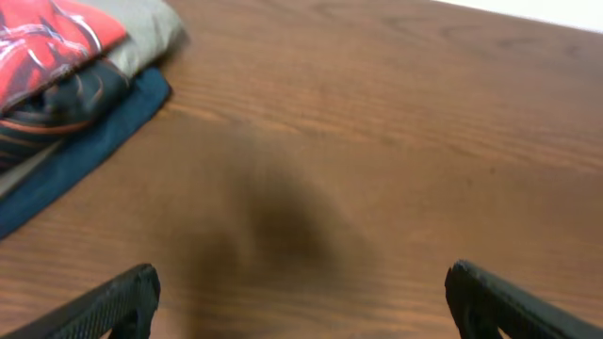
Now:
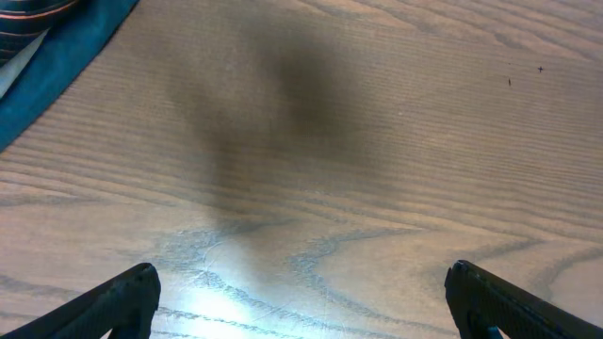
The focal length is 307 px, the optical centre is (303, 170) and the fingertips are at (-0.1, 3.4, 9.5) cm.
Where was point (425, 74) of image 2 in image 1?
[394, 178]
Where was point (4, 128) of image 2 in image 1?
out of view
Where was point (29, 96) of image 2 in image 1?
[21, 203]
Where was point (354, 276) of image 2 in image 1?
out of view
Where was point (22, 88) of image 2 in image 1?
[18, 194]
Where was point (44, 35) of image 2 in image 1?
[53, 147]
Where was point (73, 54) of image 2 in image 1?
[74, 165]
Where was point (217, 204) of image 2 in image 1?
[200, 312]
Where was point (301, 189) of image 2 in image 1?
[288, 292]
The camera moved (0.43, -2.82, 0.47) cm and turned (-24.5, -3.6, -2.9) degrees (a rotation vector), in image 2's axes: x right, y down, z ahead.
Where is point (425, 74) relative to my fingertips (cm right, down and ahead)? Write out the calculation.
In image 1: (394, 178)
Lens distortion: small
With the camera's turn undone = (394, 178) rotated by (24.5, 3.6, 2.9) degrees = (427, 44)
Shift in y = 44 - 74 = -30 px
Pixels from centre = 44 - 170 = -126 px
Depth = (focal length * move down - pixels from centre * move ahead) / shift = (307 * (-2.82) - (-126) * 0.47) / (-30) = (-865.74 - (-59.22)) / (-30) = -806.52 / (-30) = 26.9 cm
Right of the camera = (x - centre x) * depth / focal length = (425 - 303) * 26.9 / 307 = 10.7 cm
Down from the camera = (y - centre y) * depth / focal length = (74 - 170) * 26.9 / 307 = -8.4 cm
Offset = (right, down, depth) - fingertips = (10.7, -8.4, 26.9) - (-0.1, 3.4, 9.5) = (10.8, -11.8, 17.4) cm
If I closed now, would that point be between the fingertips? no
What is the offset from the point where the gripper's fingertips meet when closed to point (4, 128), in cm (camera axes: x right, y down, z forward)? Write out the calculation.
In image 1: out of view, so can't triangulate
Estimated depth: about 20.6 cm
Right of the camera: about -20.4 cm
Down from the camera: about -2.8 cm
Offset = (right, down, depth) - fingertips = (-20.4, -2.8, 20.6) - (-0.1, 3.4, 9.5) = (-20.3, -6.2, 11.1) cm
If I closed now, would that point be between the fingertips? no
